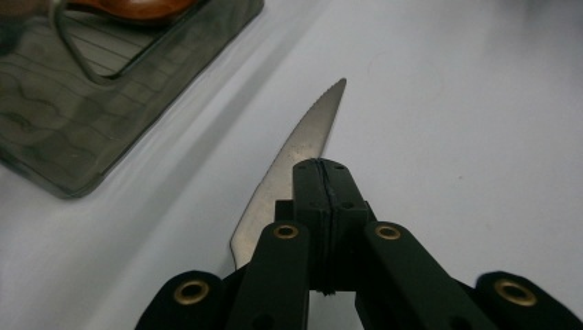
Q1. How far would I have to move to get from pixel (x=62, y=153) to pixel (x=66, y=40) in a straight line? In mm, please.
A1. ~36mm

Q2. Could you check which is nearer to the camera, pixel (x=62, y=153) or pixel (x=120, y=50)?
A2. Pixel (x=62, y=153)

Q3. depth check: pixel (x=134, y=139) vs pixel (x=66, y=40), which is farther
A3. Pixel (x=134, y=139)

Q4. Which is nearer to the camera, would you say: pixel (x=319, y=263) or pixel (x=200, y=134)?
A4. Pixel (x=319, y=263)

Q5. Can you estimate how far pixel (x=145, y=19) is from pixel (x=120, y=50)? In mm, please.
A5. ~21mm

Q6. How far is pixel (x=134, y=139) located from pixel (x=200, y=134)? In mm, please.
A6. ~27mm

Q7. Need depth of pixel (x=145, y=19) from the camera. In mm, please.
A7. ~151mm

